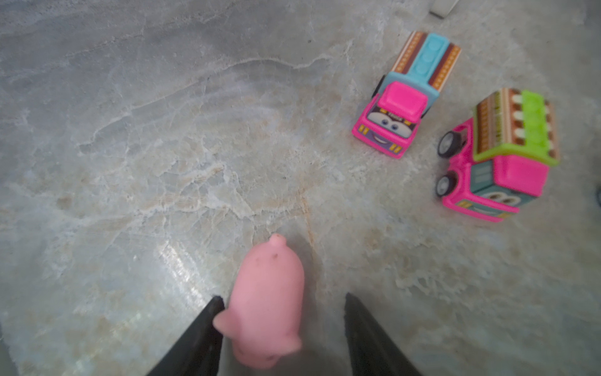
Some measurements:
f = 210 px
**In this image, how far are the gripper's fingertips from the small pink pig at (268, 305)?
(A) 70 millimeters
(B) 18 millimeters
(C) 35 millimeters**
(B)

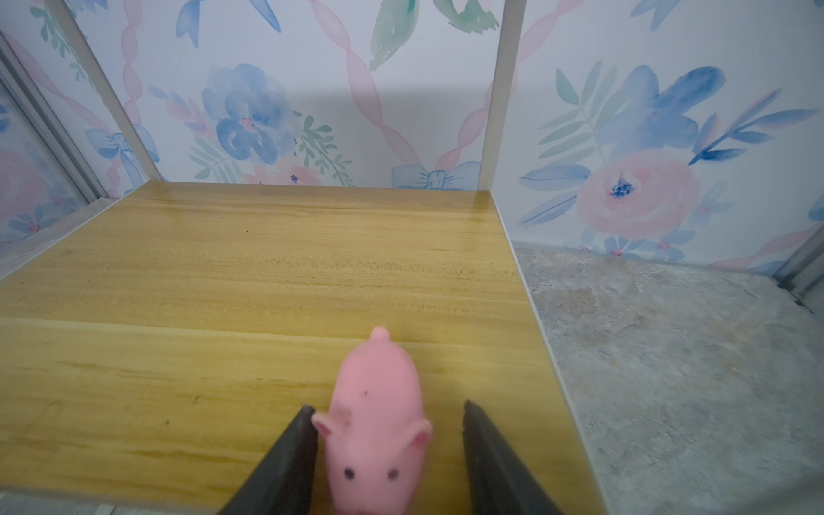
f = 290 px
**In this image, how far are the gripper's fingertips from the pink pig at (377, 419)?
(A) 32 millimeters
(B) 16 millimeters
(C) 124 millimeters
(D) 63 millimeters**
(B)

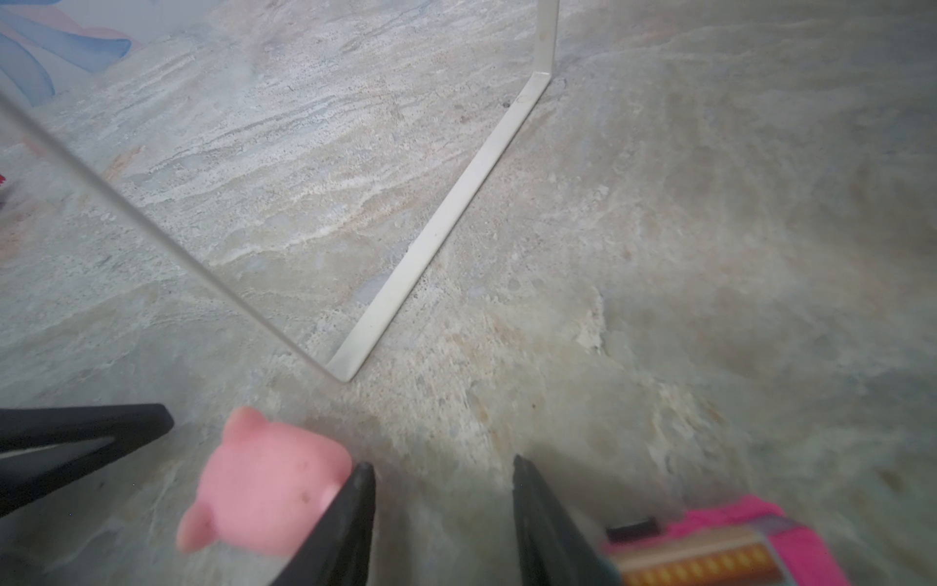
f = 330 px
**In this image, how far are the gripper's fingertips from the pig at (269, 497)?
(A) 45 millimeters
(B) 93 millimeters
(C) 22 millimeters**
(A)

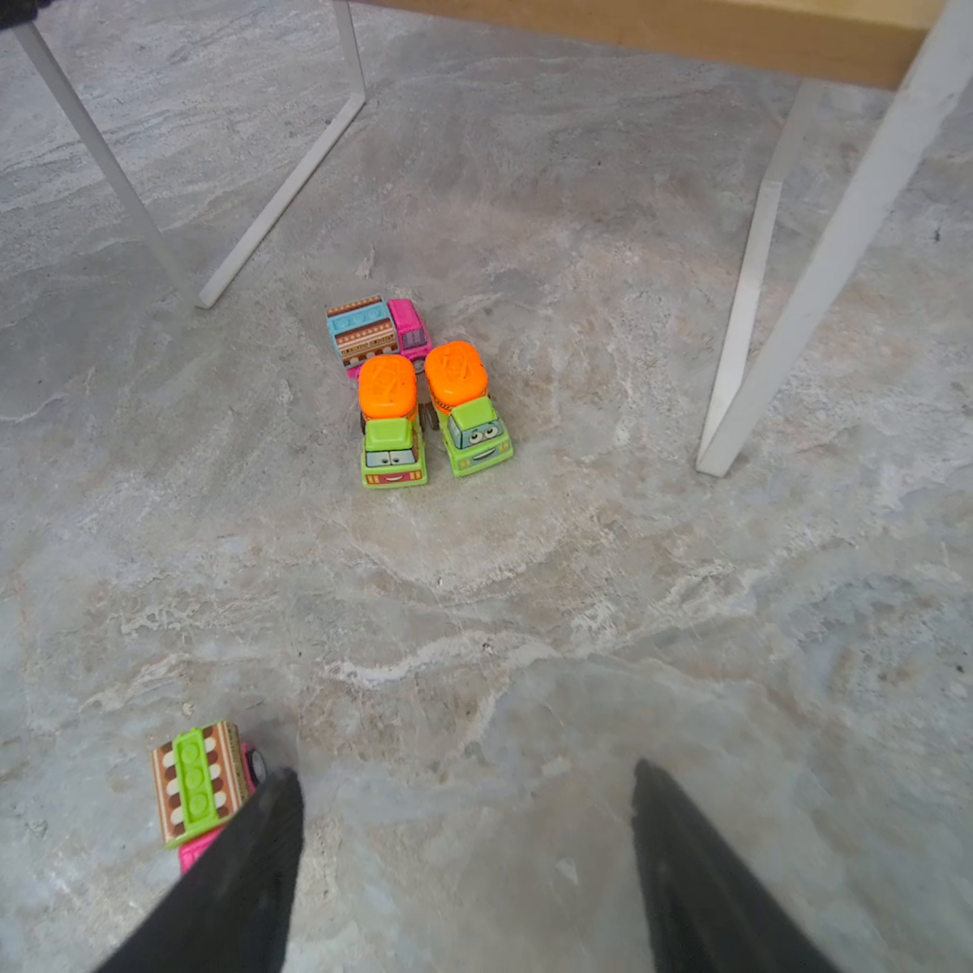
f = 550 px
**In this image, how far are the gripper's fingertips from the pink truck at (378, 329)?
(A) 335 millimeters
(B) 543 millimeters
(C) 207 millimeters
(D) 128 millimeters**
(C)

